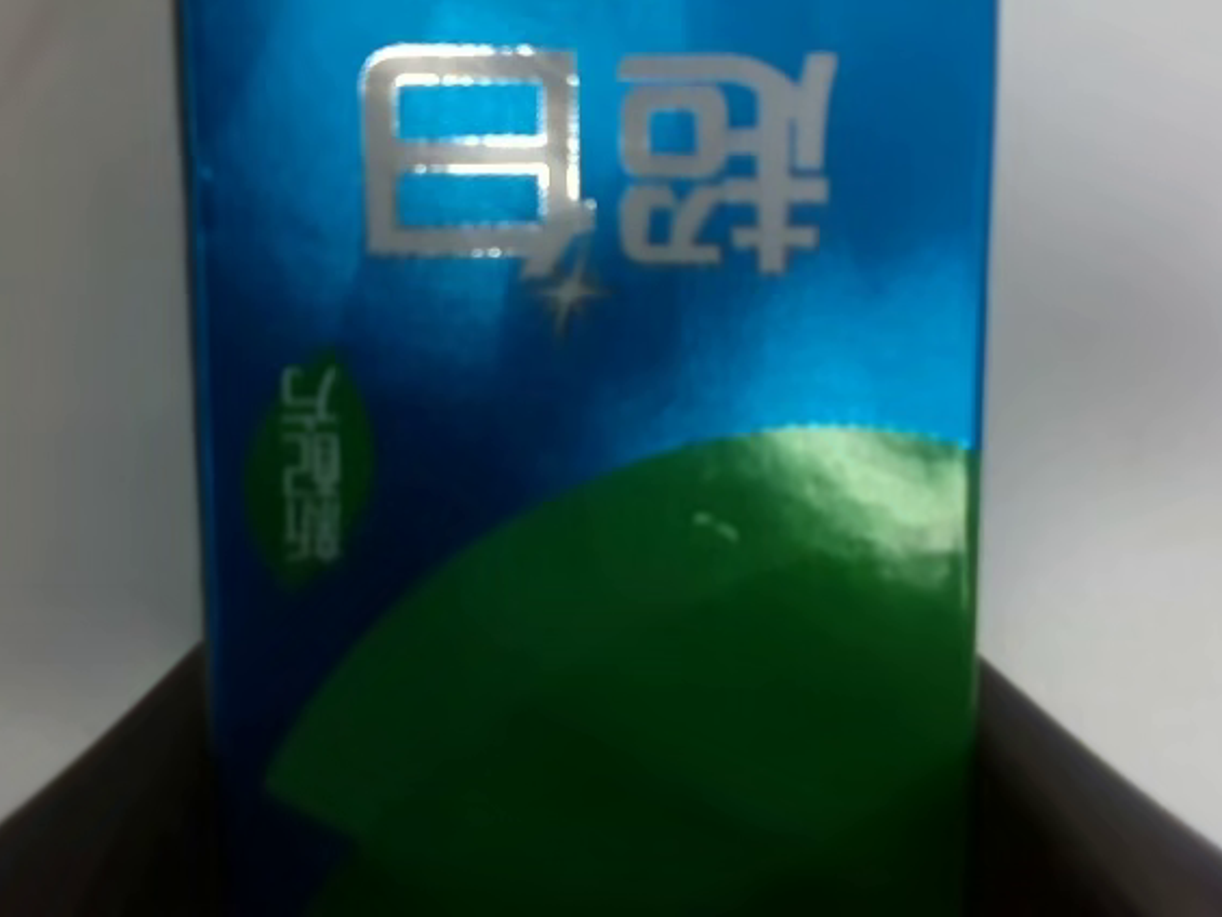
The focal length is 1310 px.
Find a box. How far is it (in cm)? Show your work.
Location: (585, 422)
Edges: (195, 397), (983, 397)
Apparent size = 983 - 195 = 788 px
Actual size ≈ 5.1 cm
Depth = focal length × actual size / apparent size = 1310 × 5.1 / 788 = 8.5 cm
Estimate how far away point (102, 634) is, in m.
0.14
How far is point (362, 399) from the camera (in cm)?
8.4
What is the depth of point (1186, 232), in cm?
13.7
